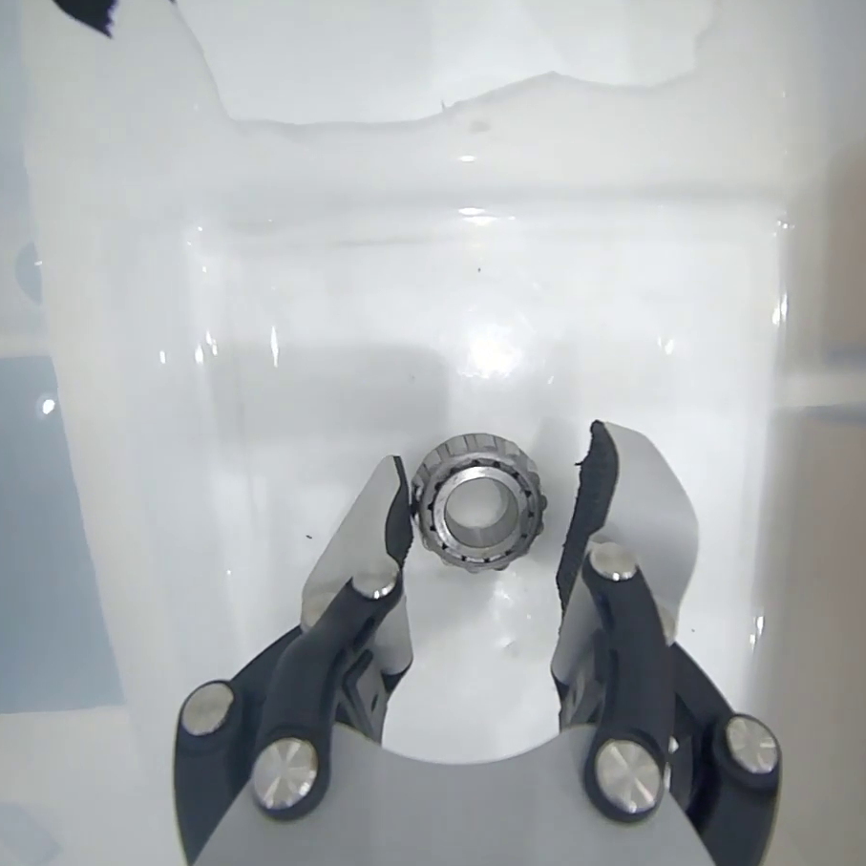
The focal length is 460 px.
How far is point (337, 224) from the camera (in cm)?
12.1
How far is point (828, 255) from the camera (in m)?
0.120
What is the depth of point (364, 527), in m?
0.101
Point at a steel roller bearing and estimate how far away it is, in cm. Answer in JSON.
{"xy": [477, 495], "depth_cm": 12.6}
